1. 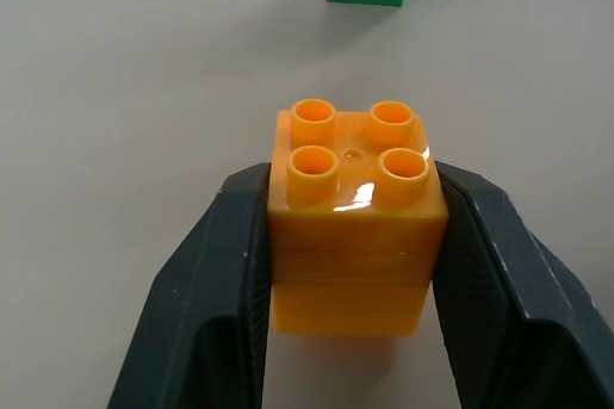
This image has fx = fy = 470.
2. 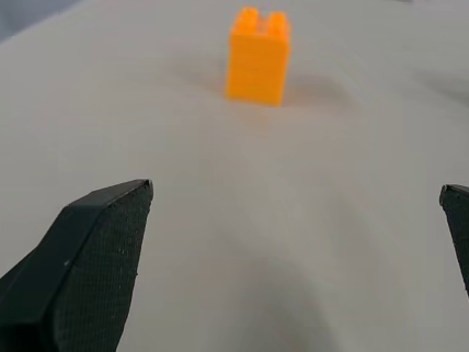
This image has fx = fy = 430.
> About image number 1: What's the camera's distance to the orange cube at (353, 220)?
7.9cm
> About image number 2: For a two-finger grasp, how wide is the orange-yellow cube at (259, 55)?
3.0cm
